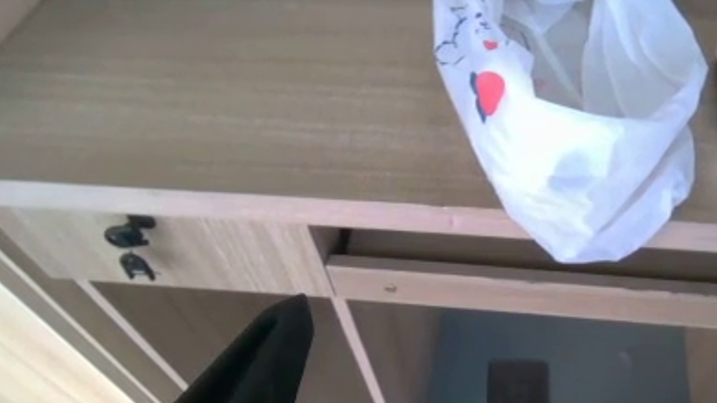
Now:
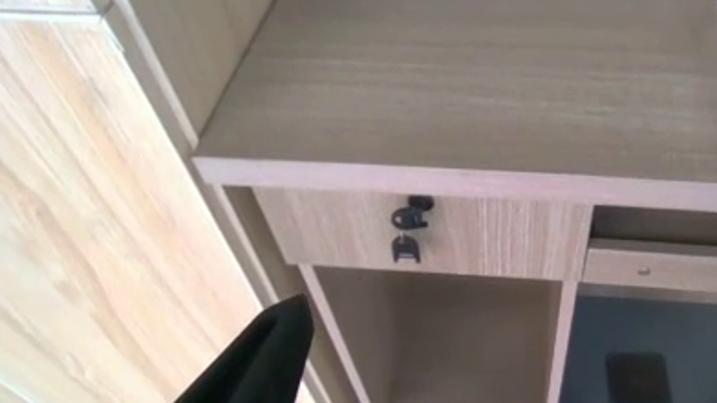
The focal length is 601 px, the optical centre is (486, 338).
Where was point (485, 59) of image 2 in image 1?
[216, 76]
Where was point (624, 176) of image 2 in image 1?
[310, 196]
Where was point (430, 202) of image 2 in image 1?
[152, 220]
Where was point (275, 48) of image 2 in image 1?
[11, 64]
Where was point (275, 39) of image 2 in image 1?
[14, 54]
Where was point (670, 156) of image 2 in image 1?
[365, 175]
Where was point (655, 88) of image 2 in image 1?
[378, 105]
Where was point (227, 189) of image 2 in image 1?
out of view
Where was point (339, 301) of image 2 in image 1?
[135, 314]
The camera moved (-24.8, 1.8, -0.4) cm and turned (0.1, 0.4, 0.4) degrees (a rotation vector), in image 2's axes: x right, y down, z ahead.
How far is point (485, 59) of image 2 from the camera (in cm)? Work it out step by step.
In image 1: (216, 76)
Lens distortion: small
With the camera's turn undone = (216, 76) rotated by (-0.1, -0.4, -0.4) degrees = (209, 78)
Parallax in x = 209 - 485 = -276 px
Pixels from centre = 209 - 486 = -277 px
Depth = (focal length * move right - pixels from centre * move ahead) / parallax = (601 * (-24.8) - (-277) * (-0.4)) / (-276) = (-14904.8 - 110.8) / (-276) = -15015.6 / (-276) = 54.4 cm
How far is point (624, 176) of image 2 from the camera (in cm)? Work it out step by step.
In image 1: (310, 196)
Lens distortion: small
With the camera's turn undone = (310, 196) rotated by (-0.1, -0.4, -0.4) degrees = (305, 198)
Parallax in x = 305 - 624 = -319 px
Pixels from centre = 305 - 486 = -181 px
Depth = (focal length * move right - pixels from centre * move ahead) / parallax = (601 * (-24.8) - (-181) * (-0.4)) / (-319) = (-14904.8 - 72.4) / (-319) = -14977.2 / (-319) = 47.0 cm
